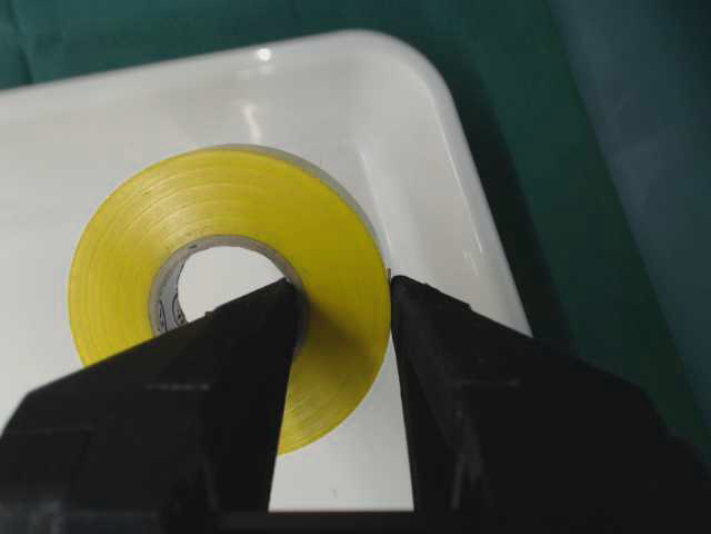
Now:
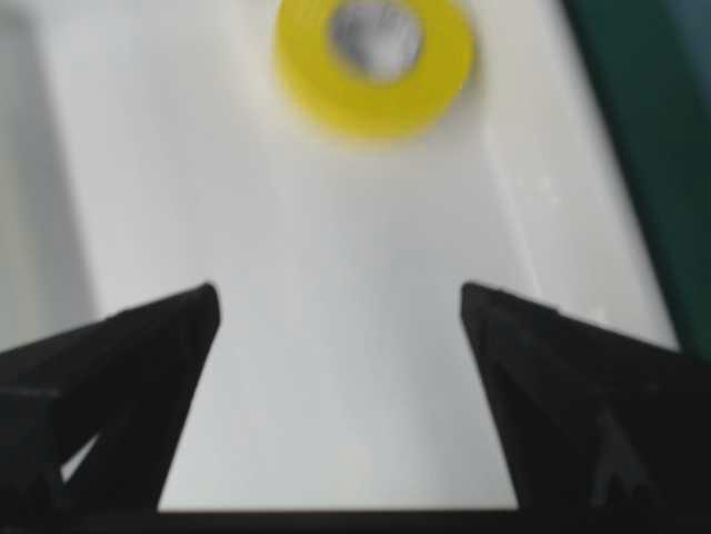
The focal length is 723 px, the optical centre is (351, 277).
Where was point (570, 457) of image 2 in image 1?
on the gripper
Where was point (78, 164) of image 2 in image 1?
out of view
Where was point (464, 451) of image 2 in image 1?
out of view
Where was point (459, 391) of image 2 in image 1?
out of view
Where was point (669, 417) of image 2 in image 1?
on the gripper
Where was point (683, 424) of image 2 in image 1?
on the gripper
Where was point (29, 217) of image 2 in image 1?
out of view
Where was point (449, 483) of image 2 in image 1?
out of view
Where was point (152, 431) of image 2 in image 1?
on the gripper
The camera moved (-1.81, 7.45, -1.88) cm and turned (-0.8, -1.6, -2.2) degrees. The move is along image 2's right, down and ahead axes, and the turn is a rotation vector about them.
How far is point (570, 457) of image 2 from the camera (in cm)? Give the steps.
Same point in image 1: it moves with the camera, so can't triangulate
Estimated depth ≈ 12.0 cm
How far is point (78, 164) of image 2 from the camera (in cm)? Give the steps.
Same point in image 1: out of view, so can't triangulate
Estimated depth ≈ 25.7 cm
